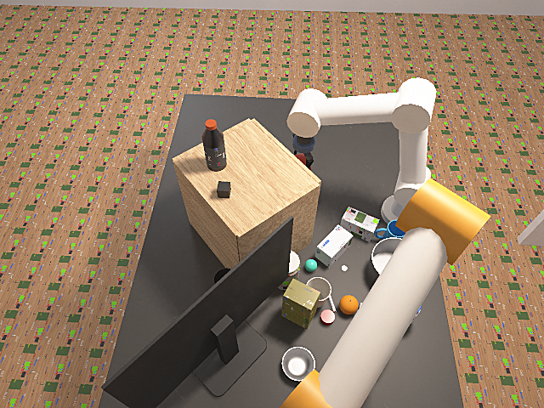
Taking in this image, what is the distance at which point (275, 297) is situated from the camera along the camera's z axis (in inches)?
55.40

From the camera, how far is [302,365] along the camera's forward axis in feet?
4.190

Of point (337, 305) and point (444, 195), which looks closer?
point (444, 195)

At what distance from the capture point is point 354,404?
0.647m

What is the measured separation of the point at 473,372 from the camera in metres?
1.972

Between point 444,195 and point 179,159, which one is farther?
point 179,159

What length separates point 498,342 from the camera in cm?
205.6

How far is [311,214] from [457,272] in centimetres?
131.2

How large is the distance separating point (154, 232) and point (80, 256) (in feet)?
3.266

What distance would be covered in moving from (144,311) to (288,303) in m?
0.485

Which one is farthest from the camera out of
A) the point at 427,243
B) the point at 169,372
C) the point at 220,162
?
the point at 220,162

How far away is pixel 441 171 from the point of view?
2682mm

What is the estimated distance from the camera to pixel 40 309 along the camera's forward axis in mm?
2132

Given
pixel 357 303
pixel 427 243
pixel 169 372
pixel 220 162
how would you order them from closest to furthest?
pixel 427 243
pixel 169 372
pixel 220 162
pixel 357 303

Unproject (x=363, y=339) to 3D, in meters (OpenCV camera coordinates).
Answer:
(0.144, 0.213, 0.662)

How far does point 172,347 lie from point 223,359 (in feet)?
1.063

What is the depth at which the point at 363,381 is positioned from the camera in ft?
2.133

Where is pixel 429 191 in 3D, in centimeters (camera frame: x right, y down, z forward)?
(26.4, -2.1, 70.6)

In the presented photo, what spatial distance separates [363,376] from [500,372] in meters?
1.698

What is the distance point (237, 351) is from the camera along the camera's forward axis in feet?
4.191

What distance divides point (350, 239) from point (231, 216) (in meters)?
0.491

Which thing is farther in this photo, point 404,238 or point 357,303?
point 357,303

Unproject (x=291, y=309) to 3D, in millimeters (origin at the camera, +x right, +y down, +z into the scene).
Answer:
(61, 323, 1285)
